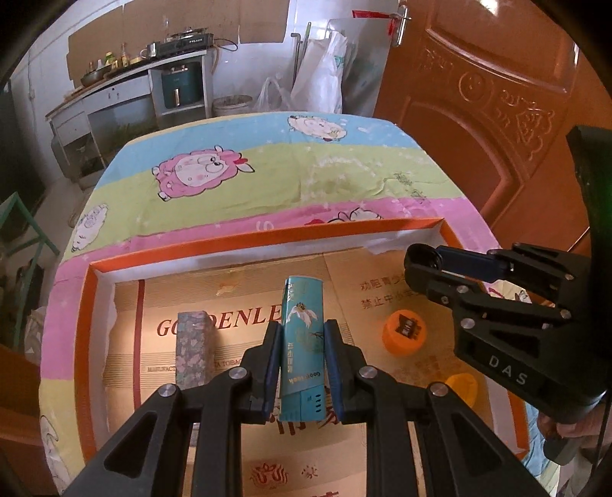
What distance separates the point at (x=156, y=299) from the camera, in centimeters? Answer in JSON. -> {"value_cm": 14.7}
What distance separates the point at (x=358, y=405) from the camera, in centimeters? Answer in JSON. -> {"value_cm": 6.7}
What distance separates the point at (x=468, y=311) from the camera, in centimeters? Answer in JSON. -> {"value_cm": 9.1}
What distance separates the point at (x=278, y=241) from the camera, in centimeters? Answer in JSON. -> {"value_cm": 16.0}
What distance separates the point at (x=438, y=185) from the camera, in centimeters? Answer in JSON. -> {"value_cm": 27.6}
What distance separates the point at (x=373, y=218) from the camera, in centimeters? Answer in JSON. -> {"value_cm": 21.6}
